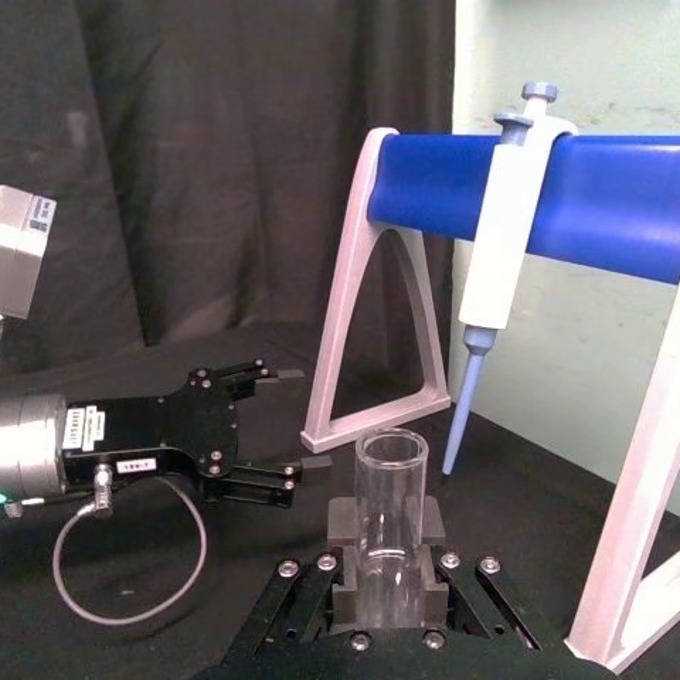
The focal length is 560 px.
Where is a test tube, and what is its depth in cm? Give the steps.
Pixel: (391, 523)
Edges: (354, 528), (422, 529)
Size in the image = √((422 - 354)² + (529 - 528)²) = 68 px
Physical size ≈ 1.8 cm
Distance = focal length × physical size / size in the image = 560 × 1.8 / 68 = 14.8 cm
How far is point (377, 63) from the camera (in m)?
0.719
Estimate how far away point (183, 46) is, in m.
0.666
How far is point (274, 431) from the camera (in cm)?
54.5
